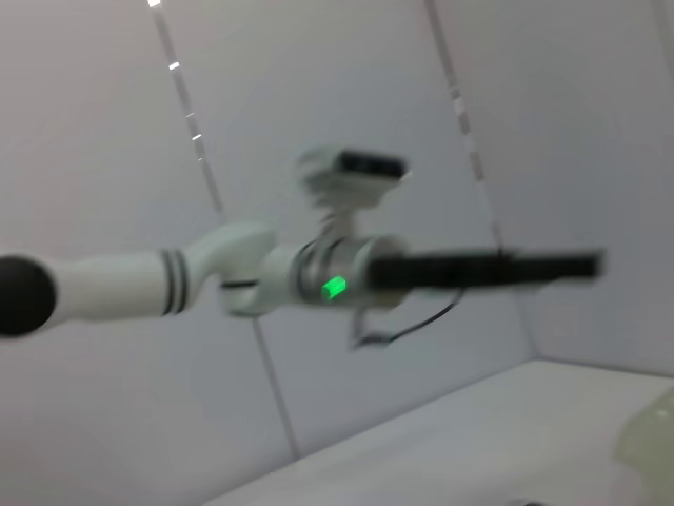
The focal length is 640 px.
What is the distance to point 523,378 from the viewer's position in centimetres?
95.0

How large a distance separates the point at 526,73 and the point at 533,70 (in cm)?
1.6

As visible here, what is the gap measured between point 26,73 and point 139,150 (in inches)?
6.72

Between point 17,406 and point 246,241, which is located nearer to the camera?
point 246,241

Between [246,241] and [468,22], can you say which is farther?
[468,22]

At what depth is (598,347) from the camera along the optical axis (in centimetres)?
87.8

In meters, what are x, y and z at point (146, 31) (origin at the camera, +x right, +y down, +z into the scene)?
(-0.274, -0.311, 0.895)

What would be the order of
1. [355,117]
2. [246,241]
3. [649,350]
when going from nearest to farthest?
[246,241], [649,350], [355,117]

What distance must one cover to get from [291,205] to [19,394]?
438 mm

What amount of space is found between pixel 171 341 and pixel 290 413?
0.658 ft

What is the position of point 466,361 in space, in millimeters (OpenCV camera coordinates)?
(191, 167, 1003)

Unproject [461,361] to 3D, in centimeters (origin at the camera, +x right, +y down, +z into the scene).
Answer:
(18.4, 16.7, 100.1)

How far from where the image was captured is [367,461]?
818 mm

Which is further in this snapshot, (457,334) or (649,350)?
(457,334)

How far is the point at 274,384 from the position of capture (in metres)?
0.926

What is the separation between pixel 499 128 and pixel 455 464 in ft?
1.573

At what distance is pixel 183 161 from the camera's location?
0.900 m

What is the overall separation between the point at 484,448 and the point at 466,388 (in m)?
0.267

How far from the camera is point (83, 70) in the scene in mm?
870

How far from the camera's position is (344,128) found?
960 millimetres

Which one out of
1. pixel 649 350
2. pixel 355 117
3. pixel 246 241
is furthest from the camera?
pixel 355 117

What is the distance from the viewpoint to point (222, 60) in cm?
91.8

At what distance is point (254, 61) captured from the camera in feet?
3.048
